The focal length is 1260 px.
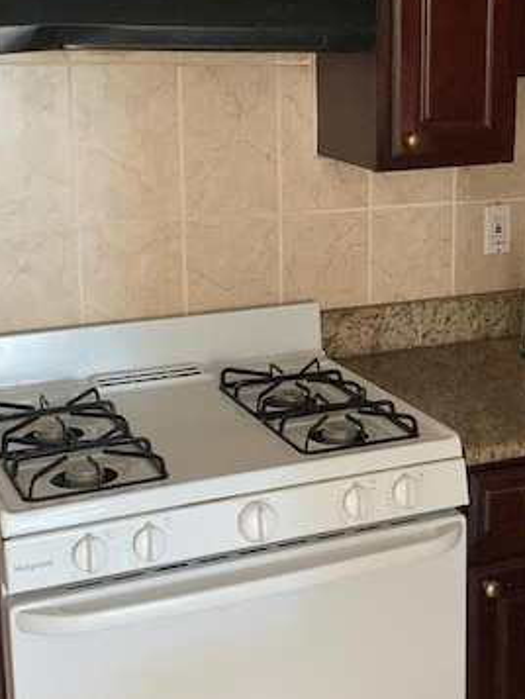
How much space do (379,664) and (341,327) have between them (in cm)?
81

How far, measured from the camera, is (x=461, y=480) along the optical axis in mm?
2173

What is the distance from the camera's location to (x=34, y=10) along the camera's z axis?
2.04 meters

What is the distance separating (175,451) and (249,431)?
152 mm

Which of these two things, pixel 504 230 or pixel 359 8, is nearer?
pixel 359 8

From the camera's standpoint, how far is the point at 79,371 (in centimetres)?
252

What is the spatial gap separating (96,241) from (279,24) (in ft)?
2.00

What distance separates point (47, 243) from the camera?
8.15 ft

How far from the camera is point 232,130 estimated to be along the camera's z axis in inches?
101

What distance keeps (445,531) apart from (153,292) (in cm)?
80

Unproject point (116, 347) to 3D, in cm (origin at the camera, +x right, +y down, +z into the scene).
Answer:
(-29, -1, 254)

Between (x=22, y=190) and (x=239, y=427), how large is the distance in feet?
2.08

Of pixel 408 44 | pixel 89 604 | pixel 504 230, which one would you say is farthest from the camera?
pixel 504 230

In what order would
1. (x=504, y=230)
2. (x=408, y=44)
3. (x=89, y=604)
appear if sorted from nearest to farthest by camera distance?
(x=89, y=604)
(x=408, y=44)
(x=504, y=230)

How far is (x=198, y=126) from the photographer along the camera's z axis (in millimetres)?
2536

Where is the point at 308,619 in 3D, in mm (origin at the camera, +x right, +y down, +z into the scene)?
(77, 439, 2089)

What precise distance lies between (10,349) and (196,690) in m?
0.79

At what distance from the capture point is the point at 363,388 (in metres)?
2.45

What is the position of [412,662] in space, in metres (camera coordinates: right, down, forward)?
(0.26, 0.54, 2.19)

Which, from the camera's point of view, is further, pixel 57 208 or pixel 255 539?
pixel 57 208

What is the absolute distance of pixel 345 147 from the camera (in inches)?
98.7

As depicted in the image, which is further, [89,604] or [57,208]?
[57,208]

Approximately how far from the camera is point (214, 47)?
2133mm
